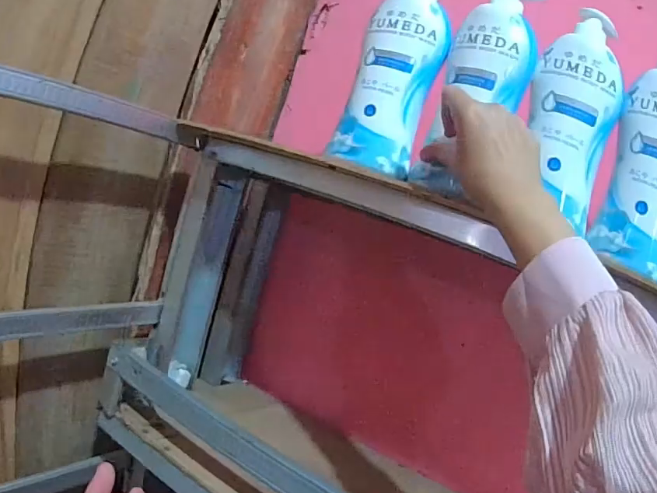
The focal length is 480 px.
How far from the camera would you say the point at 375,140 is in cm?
46.2

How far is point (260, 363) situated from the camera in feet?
2.648

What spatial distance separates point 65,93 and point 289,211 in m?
0.432

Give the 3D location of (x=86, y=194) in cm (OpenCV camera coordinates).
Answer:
(-31.9, -7.9, 57.8)

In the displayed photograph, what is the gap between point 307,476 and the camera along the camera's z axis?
388 millimetres

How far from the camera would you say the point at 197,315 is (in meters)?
0.673

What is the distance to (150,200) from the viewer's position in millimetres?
675

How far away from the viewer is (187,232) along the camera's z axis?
0.619 m

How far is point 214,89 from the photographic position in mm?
696

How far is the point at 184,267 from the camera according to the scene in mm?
618

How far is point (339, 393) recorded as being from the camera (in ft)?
2.379

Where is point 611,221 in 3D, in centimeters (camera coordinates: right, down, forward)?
(26.2, -3.3, 38.7)

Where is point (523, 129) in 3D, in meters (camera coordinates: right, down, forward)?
(0.154, -0.097, 0.350)

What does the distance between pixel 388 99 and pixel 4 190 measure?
43.7cm
